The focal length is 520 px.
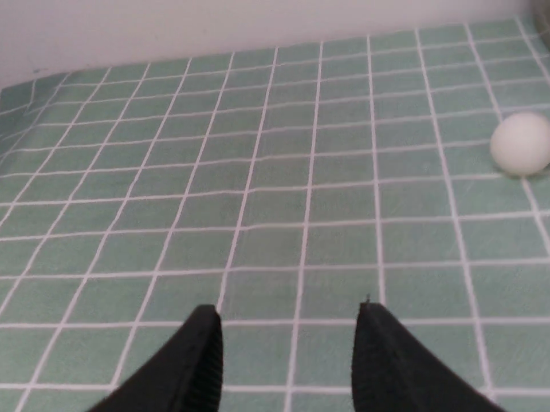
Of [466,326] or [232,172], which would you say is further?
[232,172]

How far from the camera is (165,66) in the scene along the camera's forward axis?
0.573 metres

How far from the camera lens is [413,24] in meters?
0.547

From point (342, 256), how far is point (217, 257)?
0.083 meters

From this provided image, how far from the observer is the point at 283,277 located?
32.1cm

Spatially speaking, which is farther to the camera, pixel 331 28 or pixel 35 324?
pixel 331 28

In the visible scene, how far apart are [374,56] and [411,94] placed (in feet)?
0.269

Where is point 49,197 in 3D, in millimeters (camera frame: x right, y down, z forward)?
(-182, -7, 421)

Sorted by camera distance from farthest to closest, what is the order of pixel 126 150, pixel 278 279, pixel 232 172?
pixel 126 150, pixel 232 172, pixel 278 279

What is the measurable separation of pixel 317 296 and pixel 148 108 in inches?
11.50

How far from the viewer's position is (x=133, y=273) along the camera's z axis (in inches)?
13.50

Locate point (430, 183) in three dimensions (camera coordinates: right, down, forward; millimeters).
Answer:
(109, -15, 364)

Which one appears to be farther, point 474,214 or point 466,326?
point 474,214

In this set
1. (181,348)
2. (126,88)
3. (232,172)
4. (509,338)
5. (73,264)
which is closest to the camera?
(181,348)

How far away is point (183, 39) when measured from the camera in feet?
1.887

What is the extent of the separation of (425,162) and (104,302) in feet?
0.803

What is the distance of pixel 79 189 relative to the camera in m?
0.424

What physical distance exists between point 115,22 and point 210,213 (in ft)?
1.006

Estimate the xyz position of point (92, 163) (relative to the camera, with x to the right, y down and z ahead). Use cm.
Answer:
(-15.8, -3.7, 45.0)

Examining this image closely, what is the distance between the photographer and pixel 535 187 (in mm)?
345

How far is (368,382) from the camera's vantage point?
0.103 metres

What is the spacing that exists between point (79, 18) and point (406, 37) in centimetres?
34.9

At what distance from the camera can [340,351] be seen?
0.909 ft
